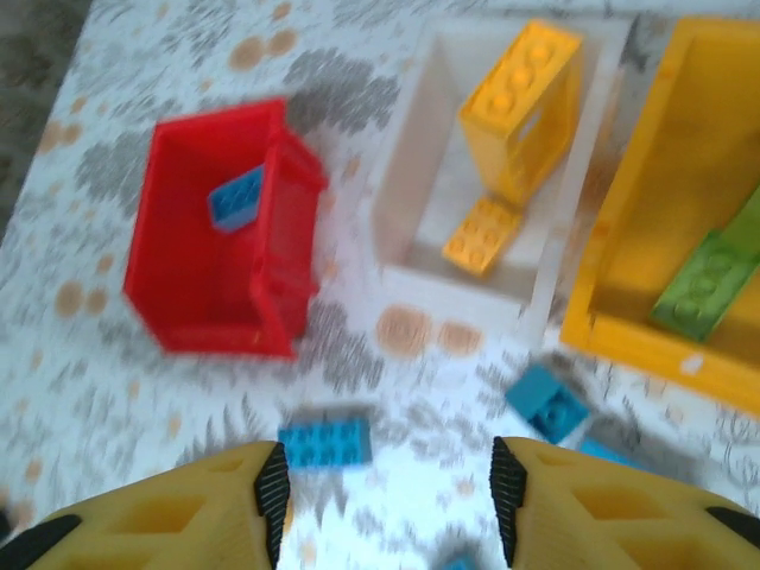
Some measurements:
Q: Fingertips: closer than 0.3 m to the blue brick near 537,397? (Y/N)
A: Y
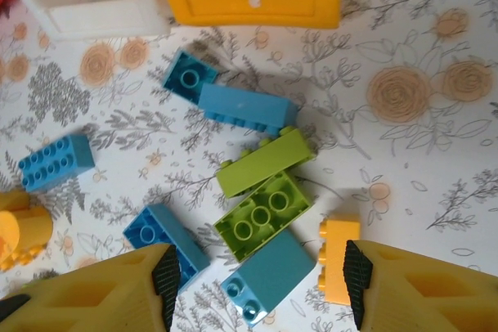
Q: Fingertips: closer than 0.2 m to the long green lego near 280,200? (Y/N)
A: Y
